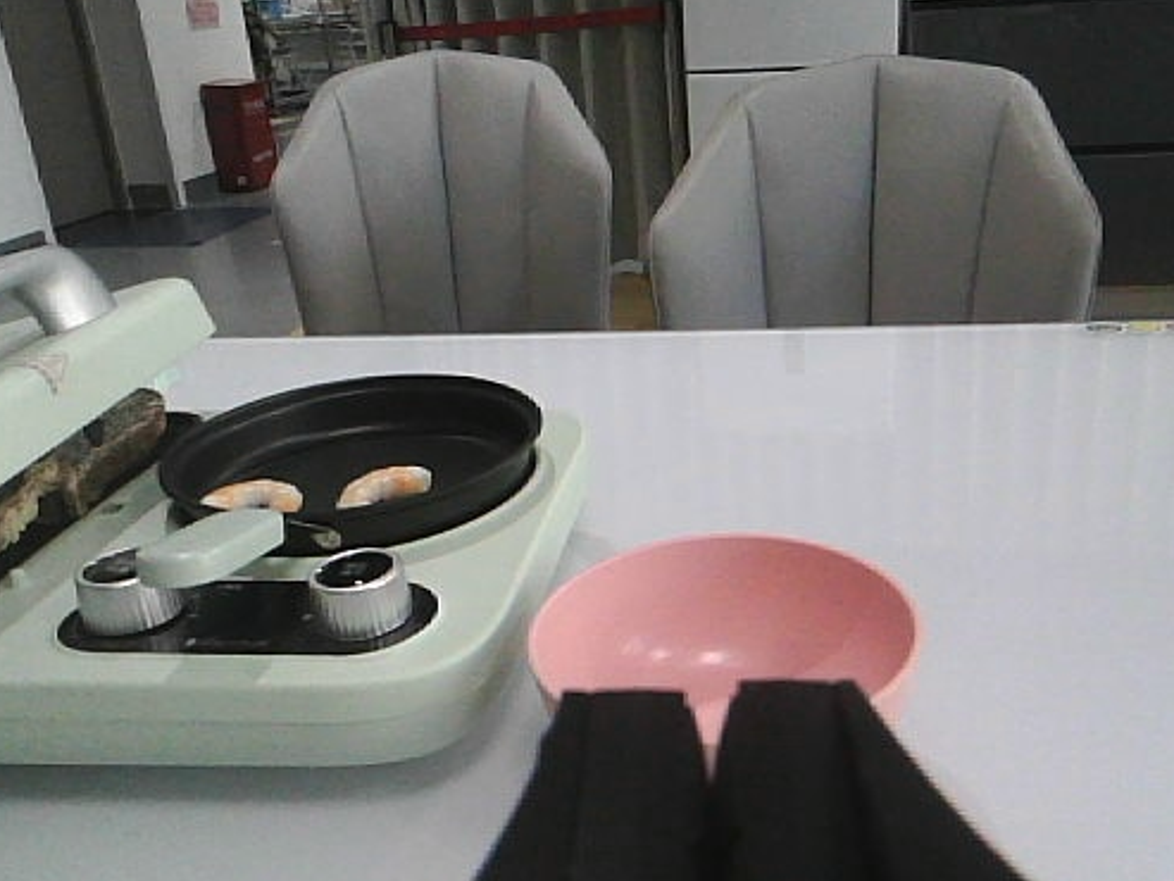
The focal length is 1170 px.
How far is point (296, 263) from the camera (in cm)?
171.9
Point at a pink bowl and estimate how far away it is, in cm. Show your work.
Position in the image: (725, 620)
Opposite edges: (540, 687), (908, 597)
Apparent size = sqrt((908 - 540)**2 + (687 - 597)**2) = 379 px
Real size ~ 12.9 cm
Distance = focal length * real size / apparent size = 1170 * 12.9 / 379 = 39.8 cm
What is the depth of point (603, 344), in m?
0.902
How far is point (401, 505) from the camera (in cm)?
45.8
